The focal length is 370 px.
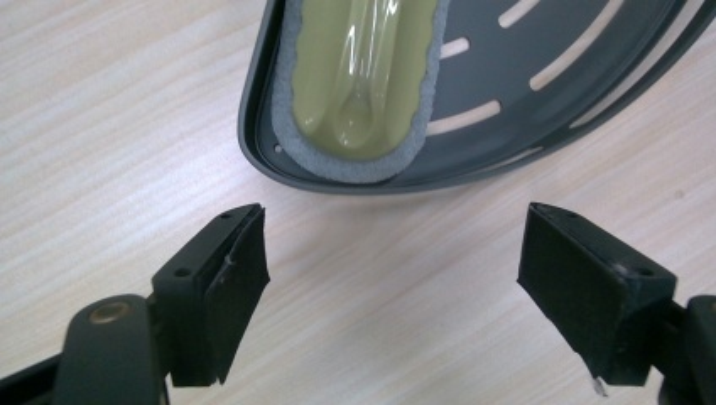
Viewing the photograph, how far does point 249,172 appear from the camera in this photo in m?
0.200

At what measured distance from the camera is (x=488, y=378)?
0.228m

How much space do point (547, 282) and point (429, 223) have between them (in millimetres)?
126

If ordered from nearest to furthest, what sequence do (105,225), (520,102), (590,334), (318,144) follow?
(590,334) → (318,144) → (105,225) → (520,102)

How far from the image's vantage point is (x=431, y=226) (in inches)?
8.46

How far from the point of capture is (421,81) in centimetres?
17.8

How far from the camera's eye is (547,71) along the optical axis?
0.707 ft

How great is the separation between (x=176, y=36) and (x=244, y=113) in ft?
0.240

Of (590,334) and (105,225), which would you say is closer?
(590,334)

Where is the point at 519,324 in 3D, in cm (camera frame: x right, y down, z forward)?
(10.0, 7.6, 22.7)

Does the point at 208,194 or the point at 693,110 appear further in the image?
the point at 693,110

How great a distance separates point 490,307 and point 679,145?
158 millimetres

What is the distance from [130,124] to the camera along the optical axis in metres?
0.192

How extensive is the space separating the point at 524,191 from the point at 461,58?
0.087m

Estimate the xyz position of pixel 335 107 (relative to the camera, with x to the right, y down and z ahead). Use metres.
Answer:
(-0.010, -0.043, 0.163)

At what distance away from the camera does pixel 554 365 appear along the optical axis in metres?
0.232

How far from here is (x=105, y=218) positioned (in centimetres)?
19.4

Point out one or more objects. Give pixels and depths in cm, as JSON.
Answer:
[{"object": "sponge", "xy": [358, 76], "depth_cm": 16.1}]
